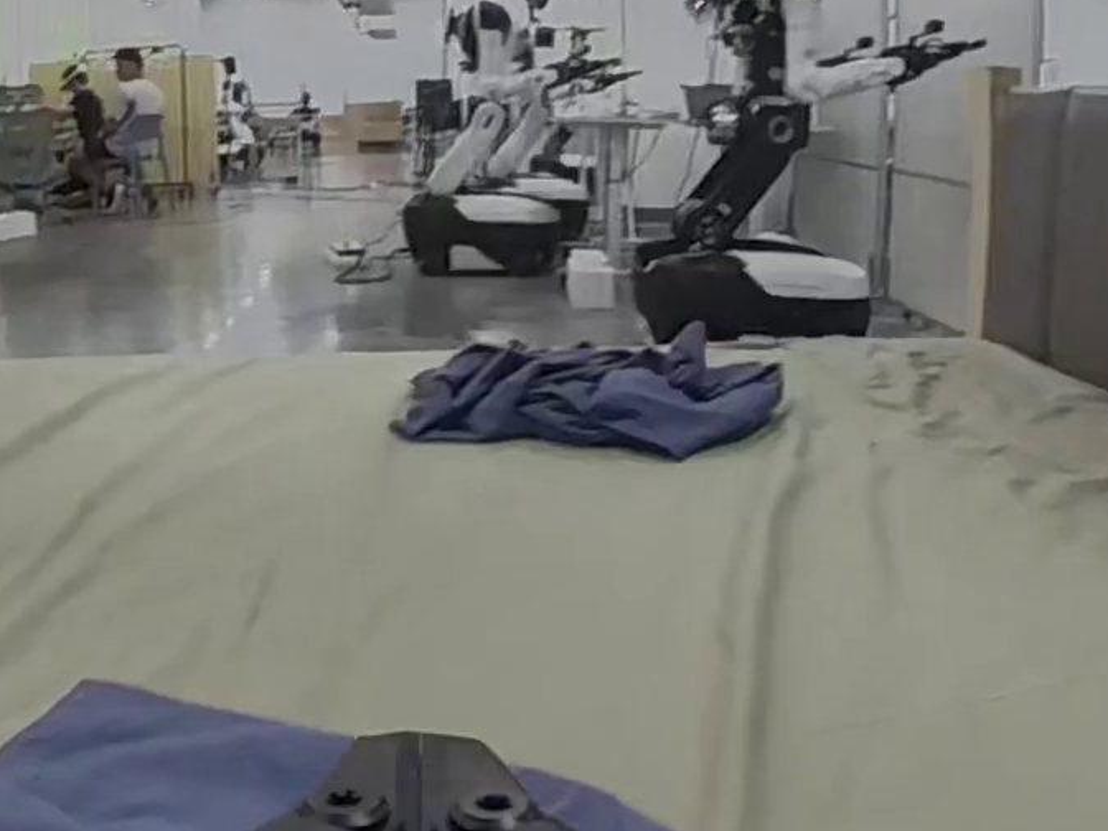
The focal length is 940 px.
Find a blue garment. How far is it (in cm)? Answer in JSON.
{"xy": [678, 406], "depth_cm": 78.8}
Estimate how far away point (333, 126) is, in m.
7.18
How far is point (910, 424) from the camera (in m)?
0.81
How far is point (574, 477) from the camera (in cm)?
72.4
